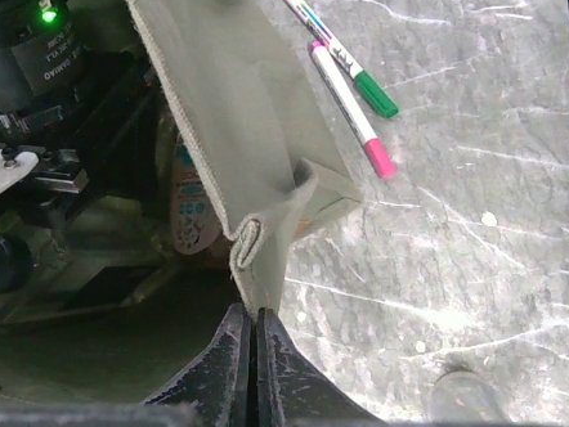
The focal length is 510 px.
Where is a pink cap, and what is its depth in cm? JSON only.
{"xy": [384, 167], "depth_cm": 38.1}
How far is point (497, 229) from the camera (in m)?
0.364
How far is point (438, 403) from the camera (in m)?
0.352
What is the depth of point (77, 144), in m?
0.207
